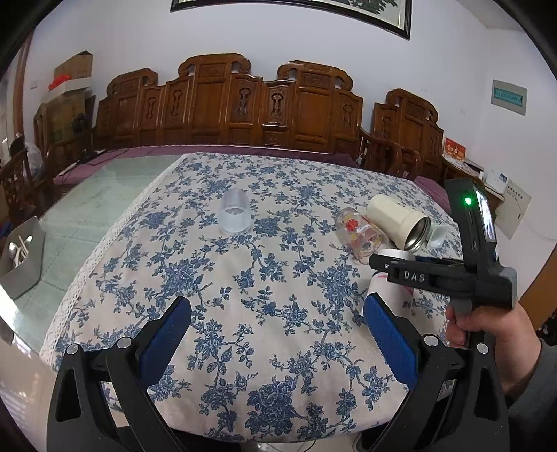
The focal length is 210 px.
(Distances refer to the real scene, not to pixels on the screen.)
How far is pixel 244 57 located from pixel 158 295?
1.508 metres

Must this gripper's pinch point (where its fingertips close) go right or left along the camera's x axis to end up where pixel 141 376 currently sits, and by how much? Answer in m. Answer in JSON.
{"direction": "left", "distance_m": 0.050}

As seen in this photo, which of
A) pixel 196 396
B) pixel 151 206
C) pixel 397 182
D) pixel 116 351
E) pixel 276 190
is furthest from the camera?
pixel 397 182

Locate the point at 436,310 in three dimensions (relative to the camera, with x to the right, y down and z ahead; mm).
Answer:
(268, 126, 274)

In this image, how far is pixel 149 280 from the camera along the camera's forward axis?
0.269 metres

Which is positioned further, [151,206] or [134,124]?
[134,124]

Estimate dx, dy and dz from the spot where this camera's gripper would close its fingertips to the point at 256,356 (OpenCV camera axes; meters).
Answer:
(-0.024, 0.099, 0.080)

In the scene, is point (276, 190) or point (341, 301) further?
point (276, 190)

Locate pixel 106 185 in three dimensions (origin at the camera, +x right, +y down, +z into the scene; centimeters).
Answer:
(-54.8, -16.3, 50.7)

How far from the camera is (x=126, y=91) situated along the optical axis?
1.060 meters

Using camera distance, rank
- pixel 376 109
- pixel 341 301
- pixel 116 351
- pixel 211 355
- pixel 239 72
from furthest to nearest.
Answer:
pixel 376 109 → pixel 239 72 → pixel 341 301 → pixel 211 355 → pixel 116 351

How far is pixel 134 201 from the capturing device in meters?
0.435

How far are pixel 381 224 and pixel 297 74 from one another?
1.288 meters

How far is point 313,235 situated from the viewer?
0.403 meters

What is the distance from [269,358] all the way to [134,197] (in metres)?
0.494

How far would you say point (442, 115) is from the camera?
1.197m

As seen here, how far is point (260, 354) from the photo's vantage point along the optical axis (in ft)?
0.701

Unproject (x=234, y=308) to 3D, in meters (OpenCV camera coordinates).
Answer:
(-0.055, 0.092, 0.258)

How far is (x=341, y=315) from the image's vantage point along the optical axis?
26.6 centimetres

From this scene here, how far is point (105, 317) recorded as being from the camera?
202 millimetres

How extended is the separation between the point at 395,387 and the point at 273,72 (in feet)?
5.343

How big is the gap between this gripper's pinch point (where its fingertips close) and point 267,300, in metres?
0.155

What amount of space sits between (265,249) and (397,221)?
0.259 meters

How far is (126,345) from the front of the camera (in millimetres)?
61

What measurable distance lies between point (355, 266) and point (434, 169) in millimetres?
1662

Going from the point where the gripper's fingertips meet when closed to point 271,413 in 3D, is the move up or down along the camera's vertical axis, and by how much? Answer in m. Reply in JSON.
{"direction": "down", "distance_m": 0.141}

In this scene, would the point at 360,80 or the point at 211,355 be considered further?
the point at 360,80
